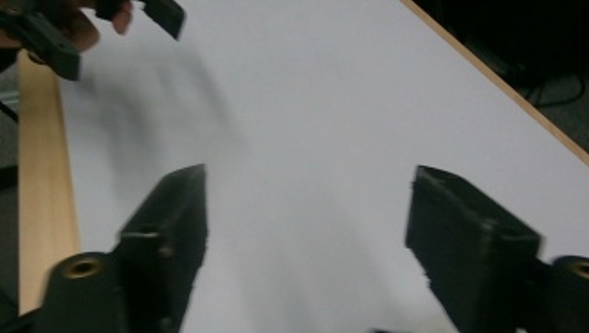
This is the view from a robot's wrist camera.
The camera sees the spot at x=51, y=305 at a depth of 5.7 cm.
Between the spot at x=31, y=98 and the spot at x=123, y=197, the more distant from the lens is the spot at x=31, y=98.
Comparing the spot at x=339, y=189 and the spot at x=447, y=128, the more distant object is the spot at x=447, y=128.
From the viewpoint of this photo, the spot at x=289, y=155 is 39.1 cm away.
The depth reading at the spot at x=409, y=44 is 55.0 cm.
